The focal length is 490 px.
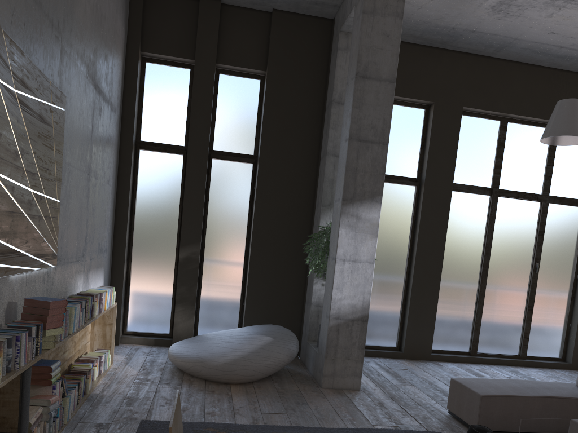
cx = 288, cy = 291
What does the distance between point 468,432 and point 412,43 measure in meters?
6.71

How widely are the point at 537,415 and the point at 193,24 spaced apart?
6.81 meters

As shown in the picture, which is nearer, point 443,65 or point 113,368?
point 113,368

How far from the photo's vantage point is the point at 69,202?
4843 mm

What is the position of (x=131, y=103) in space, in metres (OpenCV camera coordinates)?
(-2.23, -2.67, 7.03)

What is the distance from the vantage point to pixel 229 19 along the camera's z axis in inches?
285

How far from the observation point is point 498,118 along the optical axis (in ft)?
27.6

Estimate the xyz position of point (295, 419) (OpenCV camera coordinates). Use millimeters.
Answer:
(65, 1288, 4968)

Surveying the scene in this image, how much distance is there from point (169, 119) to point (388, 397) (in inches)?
201

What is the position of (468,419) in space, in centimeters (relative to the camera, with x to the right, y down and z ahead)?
(188, 134, 517)

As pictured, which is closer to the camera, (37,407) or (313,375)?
(37,407)

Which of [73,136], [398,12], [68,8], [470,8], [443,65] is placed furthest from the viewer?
[443,65]

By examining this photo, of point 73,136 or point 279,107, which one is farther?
point 279,107

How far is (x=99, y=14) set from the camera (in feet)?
17.5

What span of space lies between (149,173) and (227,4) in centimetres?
269

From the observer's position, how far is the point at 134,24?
22.7ft

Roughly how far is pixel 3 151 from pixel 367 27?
174 inches

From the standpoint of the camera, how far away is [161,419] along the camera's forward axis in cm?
461

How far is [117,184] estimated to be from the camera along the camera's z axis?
23.3 ft

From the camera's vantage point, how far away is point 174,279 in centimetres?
764

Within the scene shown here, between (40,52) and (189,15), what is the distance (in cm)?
406

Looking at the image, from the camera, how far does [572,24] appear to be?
6803 mm

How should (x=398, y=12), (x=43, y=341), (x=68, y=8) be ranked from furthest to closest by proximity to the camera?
(x=398, y=12) > (x=68, y=8) > (x=43, y=341)
